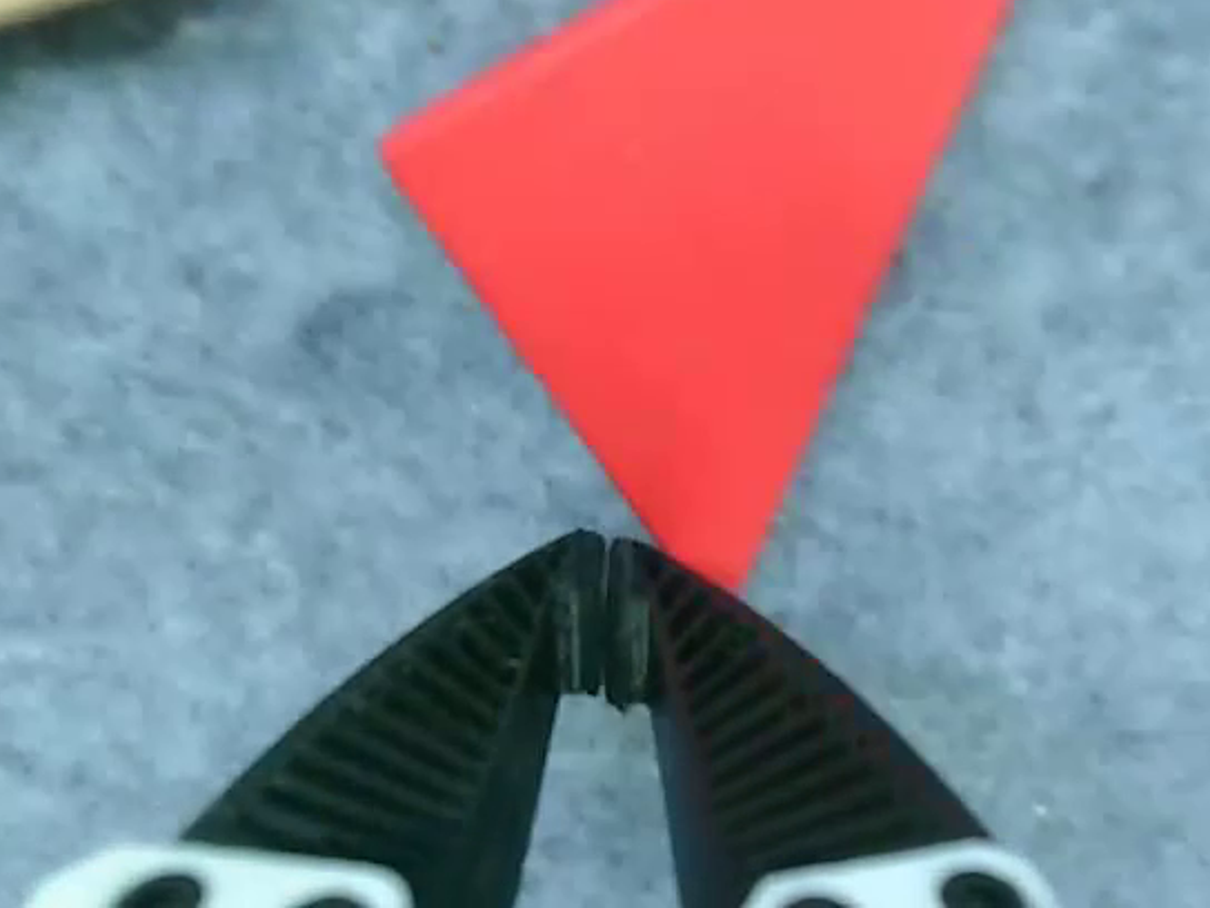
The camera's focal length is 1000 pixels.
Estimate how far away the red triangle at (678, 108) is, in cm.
9.1
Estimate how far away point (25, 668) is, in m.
0.14
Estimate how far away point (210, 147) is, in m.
0.10
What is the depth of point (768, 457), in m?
0.11
